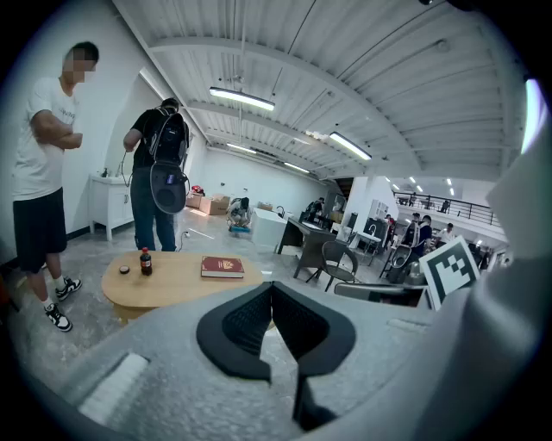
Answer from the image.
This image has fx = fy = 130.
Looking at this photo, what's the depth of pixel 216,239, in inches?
93.2 inches.

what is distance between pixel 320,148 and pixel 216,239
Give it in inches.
138.5 inches.

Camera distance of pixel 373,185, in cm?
356.1 centimetres.

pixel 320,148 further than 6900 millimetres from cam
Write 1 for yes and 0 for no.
0

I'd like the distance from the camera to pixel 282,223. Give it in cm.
277.1 centimetres.

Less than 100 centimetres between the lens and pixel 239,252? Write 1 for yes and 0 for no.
0

